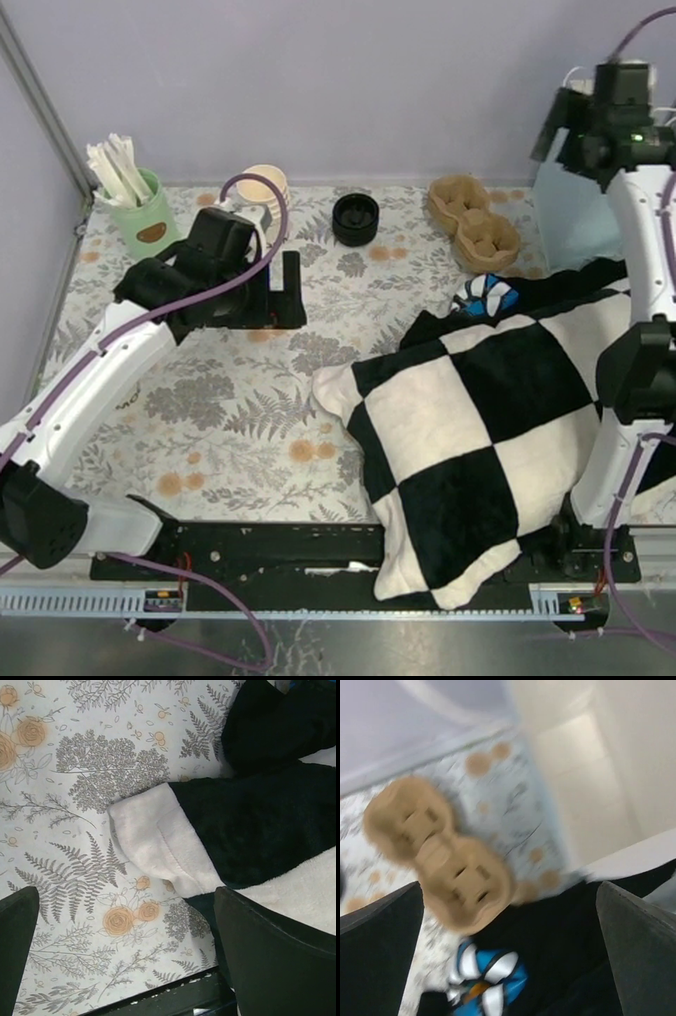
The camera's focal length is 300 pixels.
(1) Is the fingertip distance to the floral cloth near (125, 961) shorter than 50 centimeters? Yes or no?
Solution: Yes
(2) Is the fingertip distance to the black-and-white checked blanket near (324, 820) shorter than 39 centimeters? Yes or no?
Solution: Yes
